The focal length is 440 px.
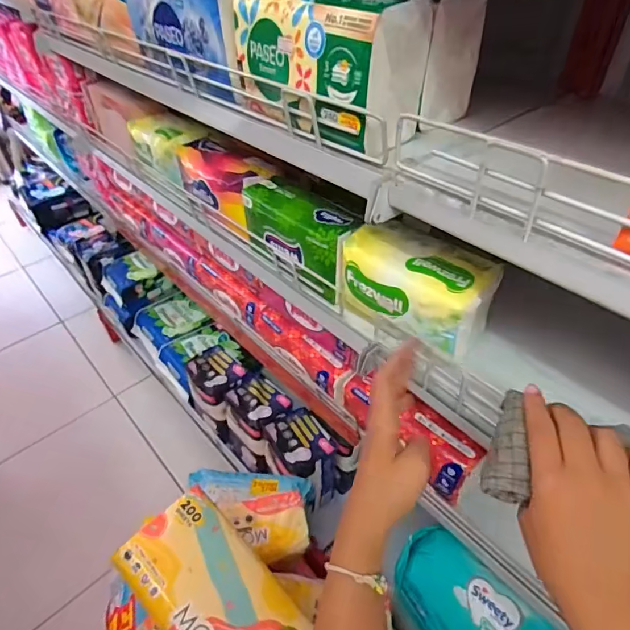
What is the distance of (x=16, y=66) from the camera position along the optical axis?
1.185 meters

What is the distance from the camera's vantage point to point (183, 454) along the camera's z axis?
43.55 inches

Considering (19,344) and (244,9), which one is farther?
(19,344)

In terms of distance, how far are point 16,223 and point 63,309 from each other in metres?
0.578

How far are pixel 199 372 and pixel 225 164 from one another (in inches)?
15.65

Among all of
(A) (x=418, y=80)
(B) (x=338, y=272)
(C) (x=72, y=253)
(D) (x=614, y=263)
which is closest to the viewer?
(D) (x=614, y=263)

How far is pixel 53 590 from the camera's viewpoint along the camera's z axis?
0.850 m

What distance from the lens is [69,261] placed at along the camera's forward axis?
4.071ft

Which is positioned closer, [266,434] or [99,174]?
[266,434]

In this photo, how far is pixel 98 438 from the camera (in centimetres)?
110.2

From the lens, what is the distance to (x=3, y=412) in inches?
52.61

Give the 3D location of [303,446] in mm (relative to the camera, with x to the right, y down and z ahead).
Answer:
(-19, 213, 714)

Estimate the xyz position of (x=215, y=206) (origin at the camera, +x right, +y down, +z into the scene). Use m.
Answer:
(-0.144, -0.158, 0.640)

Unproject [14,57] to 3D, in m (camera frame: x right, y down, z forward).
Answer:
(-0.791, -0.679, 1.158)

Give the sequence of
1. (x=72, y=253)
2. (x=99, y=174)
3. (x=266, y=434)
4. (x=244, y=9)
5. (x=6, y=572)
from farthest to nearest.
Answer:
(x=72, y=253), (x=99, y=174), (x=6, y=572), (x=266, y=434), (x=244, y=9)

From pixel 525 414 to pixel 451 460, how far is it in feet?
0.613

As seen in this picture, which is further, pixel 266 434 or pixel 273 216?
pixel 266 434

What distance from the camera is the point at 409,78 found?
1.195ft

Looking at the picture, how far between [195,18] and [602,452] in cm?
54.5

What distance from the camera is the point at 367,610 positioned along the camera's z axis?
31.8 centimetres

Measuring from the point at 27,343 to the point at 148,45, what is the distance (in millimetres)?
1219

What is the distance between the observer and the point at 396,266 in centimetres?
44.3

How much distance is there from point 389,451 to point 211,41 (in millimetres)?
445
